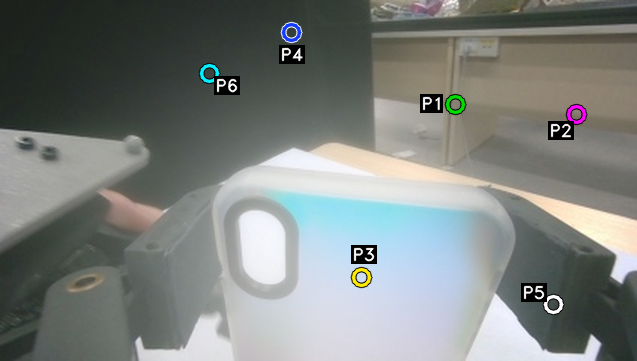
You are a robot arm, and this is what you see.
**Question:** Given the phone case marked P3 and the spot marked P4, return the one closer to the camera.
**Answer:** phone case marked P3

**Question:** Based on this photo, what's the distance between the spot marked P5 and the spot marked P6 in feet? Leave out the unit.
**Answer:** 3.9

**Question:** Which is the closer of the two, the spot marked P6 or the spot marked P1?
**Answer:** spot marked P6

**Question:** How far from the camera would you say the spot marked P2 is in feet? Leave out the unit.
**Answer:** 4.4

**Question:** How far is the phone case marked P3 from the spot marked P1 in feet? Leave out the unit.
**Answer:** 5.8

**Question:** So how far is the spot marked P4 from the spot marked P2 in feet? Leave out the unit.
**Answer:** 4.0

